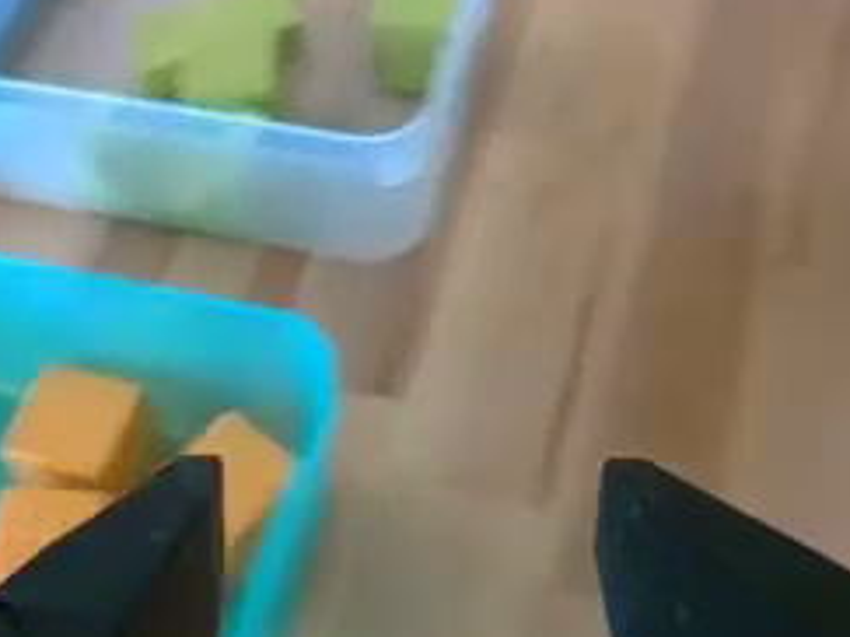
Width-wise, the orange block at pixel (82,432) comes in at 3.8 cm.
